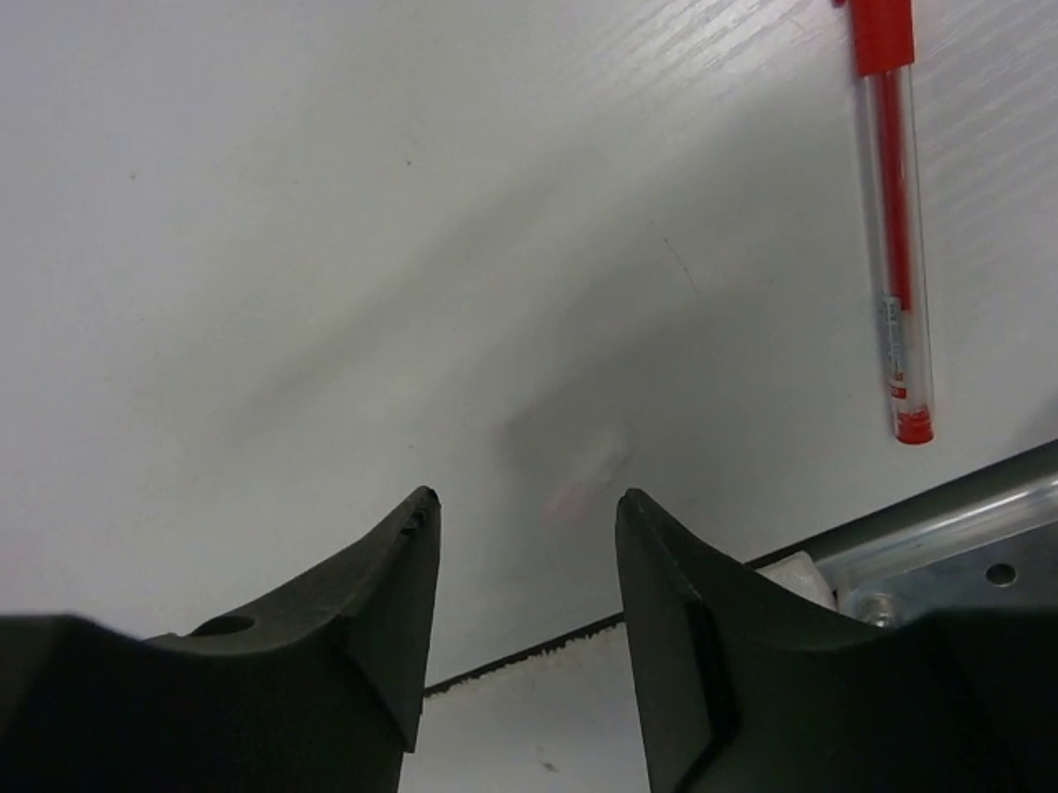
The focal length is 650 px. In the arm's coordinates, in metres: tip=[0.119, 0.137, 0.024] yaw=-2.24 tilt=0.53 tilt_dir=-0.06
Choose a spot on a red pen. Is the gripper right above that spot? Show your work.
Red pen: pixel (883, 33)
Where the gripper would land: (576, 426)
Offset right in the picture ≈ 0.062 m
Offset up in the picture ≈ 0.096 m
Picture right, in the arm's axes = (cos(yaw), sin(yaw)) = (cos(-2.24), sin(-2.24)) = (-0.620, -0.784)
Picture up, in the arm's axes = (-sin(yaw), cos(yaw)) = (0.784, -0.620)
Move = offset right × picture right + offset up × picture up = 0.062 × (-0.620, -0.784) + 0.096 × (0.784, -0.620) = (0.037, -0.108) m
New position = tip + move = (0.119, 0.137) + (0.037, -0.108) = (0.156, 0.029) m
Distance to move = √(0.037² + (-0.108)²) = 0.114 m
Lined up (within 0.02 m)? 0.114 ≥ 0.02, so no
